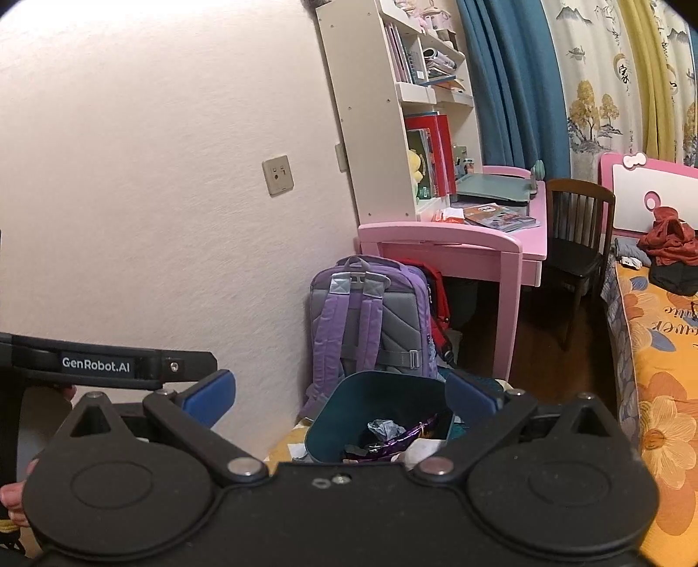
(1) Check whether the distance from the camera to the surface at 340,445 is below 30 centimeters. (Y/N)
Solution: N
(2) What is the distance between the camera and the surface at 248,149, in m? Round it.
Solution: About 0.65 meters
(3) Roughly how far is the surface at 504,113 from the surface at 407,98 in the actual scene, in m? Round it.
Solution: About 1.10 meters
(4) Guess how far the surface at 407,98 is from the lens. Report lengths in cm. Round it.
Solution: About 76 centimeters
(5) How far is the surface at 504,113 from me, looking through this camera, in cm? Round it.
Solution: About 143 centimeters
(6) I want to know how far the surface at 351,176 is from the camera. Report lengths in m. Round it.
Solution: About 0.95 meters
